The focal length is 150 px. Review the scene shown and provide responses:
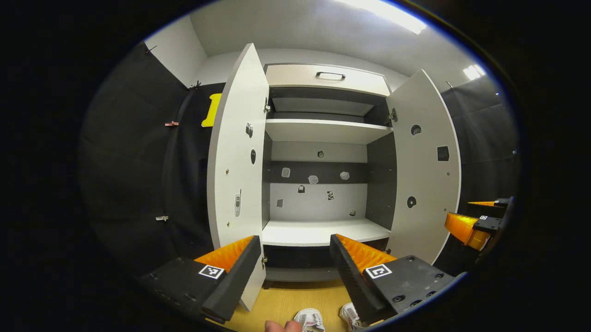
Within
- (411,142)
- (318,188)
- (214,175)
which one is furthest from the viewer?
(318,188)

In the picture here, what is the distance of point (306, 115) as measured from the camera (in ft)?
2.426

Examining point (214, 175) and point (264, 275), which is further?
point (264, 275)

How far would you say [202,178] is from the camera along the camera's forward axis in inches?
32.06

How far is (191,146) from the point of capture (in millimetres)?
816

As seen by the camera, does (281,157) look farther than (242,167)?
Yes

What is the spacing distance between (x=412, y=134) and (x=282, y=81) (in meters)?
0.519

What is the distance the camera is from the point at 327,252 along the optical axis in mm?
602

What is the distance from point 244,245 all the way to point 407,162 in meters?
0.499

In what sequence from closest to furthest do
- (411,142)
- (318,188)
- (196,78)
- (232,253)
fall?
(232,253)
(411,142)
(318,188)
(196,78)

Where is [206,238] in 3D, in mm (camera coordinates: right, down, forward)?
(-595, 546, 754)

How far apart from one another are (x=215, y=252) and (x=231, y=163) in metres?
0.186

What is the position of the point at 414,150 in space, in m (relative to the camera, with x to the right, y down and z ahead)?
(0.366, -0.060, 0.339)

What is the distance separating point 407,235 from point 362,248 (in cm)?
38.9

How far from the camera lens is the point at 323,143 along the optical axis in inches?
28.75

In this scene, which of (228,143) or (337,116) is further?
(337,116)

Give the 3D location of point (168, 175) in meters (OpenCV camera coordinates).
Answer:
(-0.838, 0.065, 0.712)

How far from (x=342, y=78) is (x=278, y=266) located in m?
0.926

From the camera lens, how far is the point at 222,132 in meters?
0.210

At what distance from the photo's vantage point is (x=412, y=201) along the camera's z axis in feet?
1.082

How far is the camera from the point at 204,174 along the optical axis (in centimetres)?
82.1

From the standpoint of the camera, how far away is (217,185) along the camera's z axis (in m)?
0.199

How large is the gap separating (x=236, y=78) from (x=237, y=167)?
0.662ft
